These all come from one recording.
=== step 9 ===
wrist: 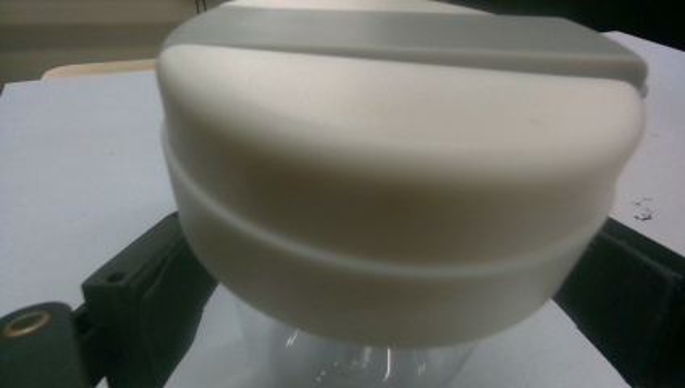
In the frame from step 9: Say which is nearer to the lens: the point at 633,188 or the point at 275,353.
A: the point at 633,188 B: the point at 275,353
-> B
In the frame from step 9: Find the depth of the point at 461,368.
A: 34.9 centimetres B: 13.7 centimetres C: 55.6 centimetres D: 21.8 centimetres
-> B
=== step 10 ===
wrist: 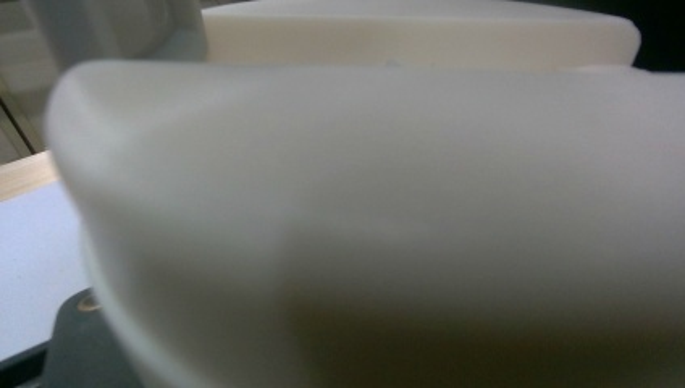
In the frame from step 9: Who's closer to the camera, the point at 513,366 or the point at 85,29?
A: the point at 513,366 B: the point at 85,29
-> A
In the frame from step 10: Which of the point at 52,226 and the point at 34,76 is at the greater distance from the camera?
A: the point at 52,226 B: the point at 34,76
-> B
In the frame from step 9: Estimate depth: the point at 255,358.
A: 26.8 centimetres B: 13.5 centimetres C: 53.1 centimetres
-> B
